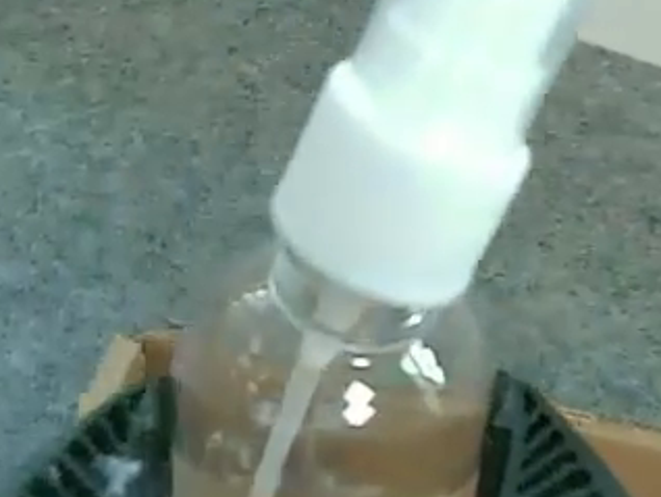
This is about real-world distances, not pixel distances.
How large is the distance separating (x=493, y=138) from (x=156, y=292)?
0.17m

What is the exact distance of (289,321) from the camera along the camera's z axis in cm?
10.1

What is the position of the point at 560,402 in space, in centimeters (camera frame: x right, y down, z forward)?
(5.3, 3.6, 22.0)

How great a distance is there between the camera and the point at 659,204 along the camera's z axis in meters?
0.27

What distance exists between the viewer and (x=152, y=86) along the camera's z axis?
0.930 feet

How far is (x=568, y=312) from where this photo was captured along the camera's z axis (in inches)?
9.40

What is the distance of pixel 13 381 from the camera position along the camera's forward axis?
0.696 feet

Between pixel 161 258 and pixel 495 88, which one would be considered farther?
pixel 161 258

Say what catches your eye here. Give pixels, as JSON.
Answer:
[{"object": "clear bottle", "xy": [331, 414]}]

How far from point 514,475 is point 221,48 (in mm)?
223

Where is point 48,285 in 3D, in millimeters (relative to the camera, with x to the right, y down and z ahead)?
(-70, 9, 231)

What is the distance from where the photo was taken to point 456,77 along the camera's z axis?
0.08 meters

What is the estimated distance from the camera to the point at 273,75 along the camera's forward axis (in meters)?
0.29

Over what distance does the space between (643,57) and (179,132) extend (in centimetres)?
15.5

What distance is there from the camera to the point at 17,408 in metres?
0.21

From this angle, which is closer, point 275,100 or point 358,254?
point 358,254

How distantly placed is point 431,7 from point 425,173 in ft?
0.04

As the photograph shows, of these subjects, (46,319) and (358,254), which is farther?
(46,319)
